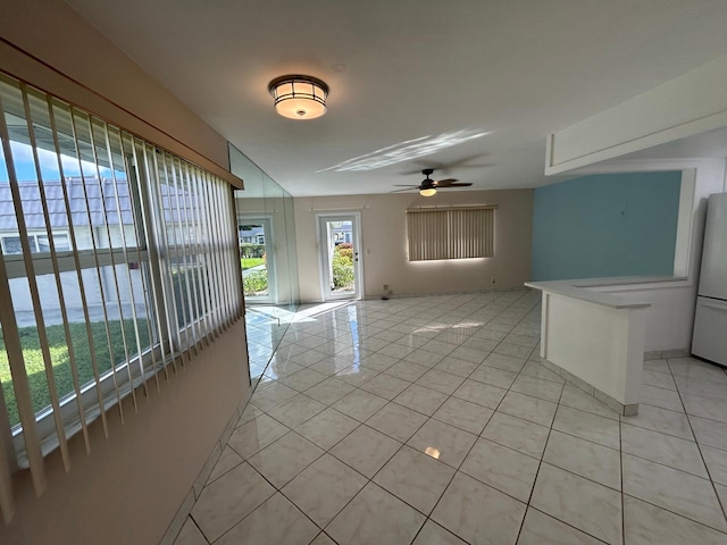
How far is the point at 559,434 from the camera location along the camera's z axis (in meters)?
1.88

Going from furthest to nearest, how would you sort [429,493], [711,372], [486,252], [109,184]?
[486,252] > [711,372] > [429,493] > [109,184]

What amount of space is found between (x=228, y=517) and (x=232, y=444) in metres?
0.56

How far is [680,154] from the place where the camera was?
2.27 meters

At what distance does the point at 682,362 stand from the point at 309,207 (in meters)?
5.67

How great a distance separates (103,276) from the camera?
3.52 feet

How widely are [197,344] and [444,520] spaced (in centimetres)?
162

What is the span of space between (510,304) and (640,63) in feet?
14.2

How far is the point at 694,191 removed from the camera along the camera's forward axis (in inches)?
104

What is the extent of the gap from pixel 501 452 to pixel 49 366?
2.20m

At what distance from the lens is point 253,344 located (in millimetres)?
3330

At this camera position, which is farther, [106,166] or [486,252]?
[486,252]

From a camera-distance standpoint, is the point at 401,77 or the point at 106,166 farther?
the point at 401,77

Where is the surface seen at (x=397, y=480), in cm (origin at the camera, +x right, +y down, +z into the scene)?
(19, 120, 158)

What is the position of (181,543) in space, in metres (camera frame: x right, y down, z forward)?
(-0.87, 1.30, 1.31)

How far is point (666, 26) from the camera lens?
121 cm

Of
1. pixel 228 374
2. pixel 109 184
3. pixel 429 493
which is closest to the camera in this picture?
pixel 109 184

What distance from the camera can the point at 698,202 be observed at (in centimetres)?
267

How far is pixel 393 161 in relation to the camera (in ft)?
10.6

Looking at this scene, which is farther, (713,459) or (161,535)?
(713,459)

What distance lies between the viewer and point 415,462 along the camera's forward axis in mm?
1699

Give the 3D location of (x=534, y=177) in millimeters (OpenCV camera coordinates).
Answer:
(2886, -1601, 4625)

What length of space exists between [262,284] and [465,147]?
3105mm
